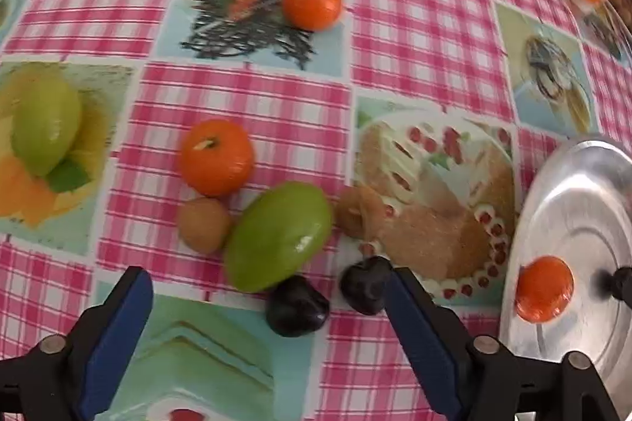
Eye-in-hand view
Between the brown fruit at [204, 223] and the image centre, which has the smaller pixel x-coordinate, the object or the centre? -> The object
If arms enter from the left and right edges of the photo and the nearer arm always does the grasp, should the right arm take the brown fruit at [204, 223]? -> No
